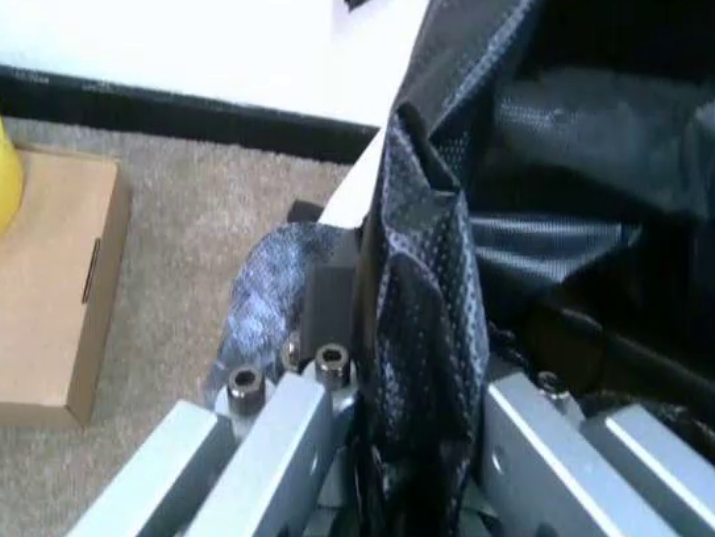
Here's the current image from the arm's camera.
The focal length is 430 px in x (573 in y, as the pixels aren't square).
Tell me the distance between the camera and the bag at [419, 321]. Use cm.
8.5 centimeters
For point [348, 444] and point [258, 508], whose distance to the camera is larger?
point [348, 444]
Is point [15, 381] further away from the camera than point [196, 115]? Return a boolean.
false
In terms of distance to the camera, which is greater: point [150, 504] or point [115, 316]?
point [115, 316]
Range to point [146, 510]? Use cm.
6.3 centimeters
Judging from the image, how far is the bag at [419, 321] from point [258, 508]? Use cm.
4.0 centimeters
